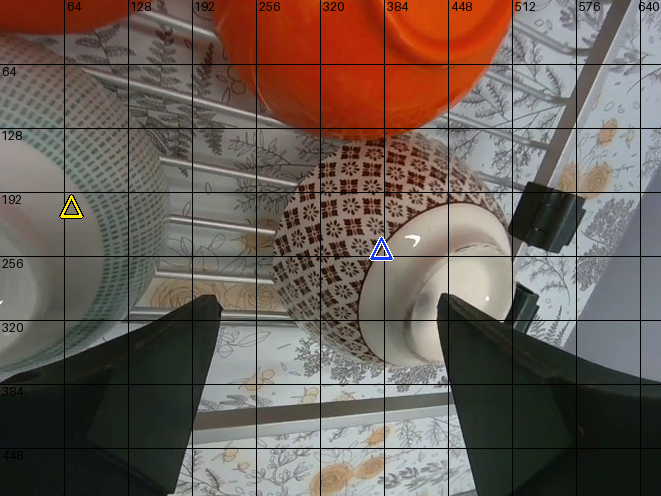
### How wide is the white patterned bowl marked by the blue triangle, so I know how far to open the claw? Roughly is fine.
About 9 cm

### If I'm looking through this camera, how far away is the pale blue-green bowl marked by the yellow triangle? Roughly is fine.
About 10 cm

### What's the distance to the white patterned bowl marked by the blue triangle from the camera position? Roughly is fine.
About 13 cm

